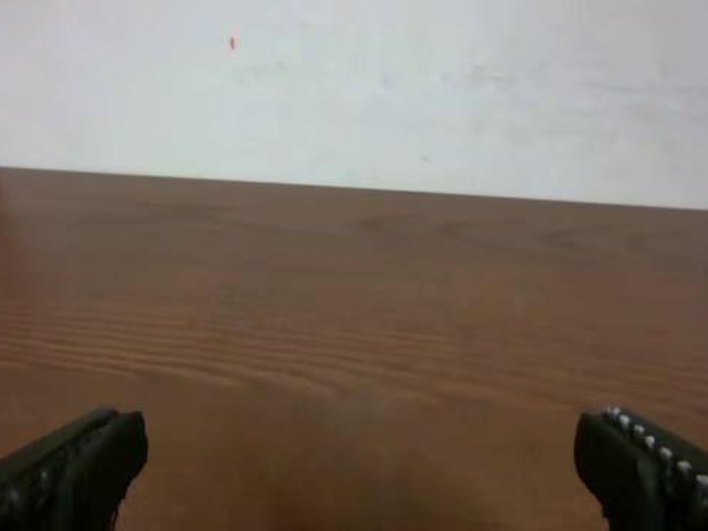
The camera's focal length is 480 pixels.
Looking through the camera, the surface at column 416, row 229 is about 0.525 m away.
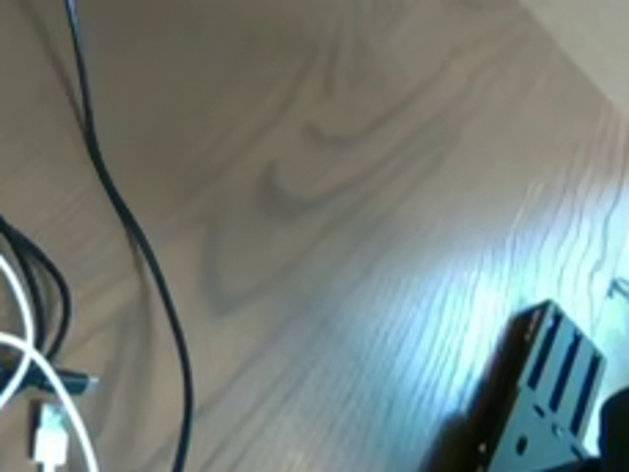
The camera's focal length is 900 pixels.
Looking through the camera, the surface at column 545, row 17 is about 0.934 m away.
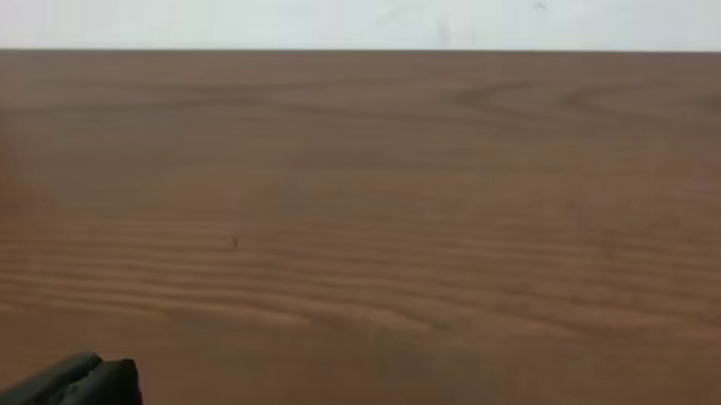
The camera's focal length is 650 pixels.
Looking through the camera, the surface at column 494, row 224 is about 0.388 m away.
